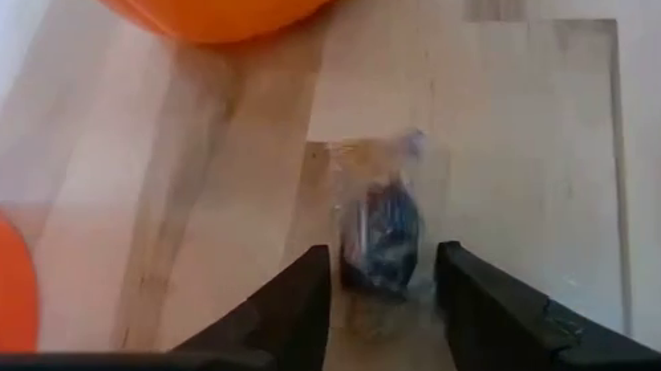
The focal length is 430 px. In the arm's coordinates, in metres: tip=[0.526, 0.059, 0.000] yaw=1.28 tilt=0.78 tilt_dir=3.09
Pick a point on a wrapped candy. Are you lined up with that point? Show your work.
Wrapped candy: pixel (374, 276)
Spot straight below the gripper: (386, 263)
Gap right in the picture ≈ -0.002 m
Gap up in the picture ≈ -0.005 m
Picture right, in the arm's axes = (cos(yaw), sin(yaw)) = (cos(1.28), sin(1.28)) = (0.287, 0.958)
Picture up, in the arm's axes = (-sin(yaw), cos(yaw)) = (-0.958, 0.287)
Move = gap right · picture right + gap up · picture up = -0.002 · (0.287, 0.958) + (-0.005) · (-0.958, 0.287) = (0.004, -0.003) m
New position = tip + move = (0.526, 0.059) + (0.004, -0.003) = (0.530, 0.056) m
Distance to move = √(0.004² + (-0.003)²) = 0.005 m
Lined up (within 0.02 m)? 0.005 < 0.02, so yes
